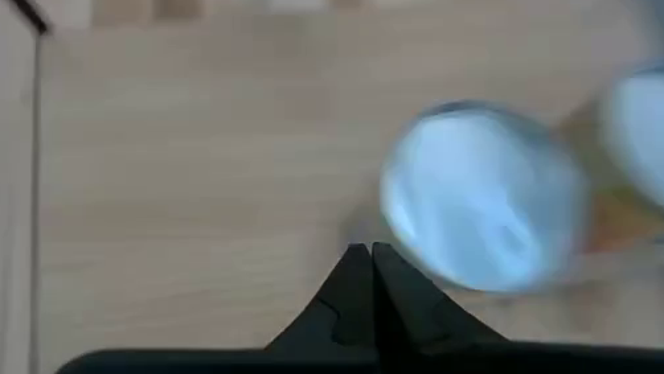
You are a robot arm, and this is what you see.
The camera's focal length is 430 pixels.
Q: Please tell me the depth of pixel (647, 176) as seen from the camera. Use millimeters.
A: Approximately 153 mm
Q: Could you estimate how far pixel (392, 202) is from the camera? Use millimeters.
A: Approximately 135 mm
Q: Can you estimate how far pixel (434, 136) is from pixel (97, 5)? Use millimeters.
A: Approximately 285 mm
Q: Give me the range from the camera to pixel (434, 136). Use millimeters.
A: Approximately 146 mm
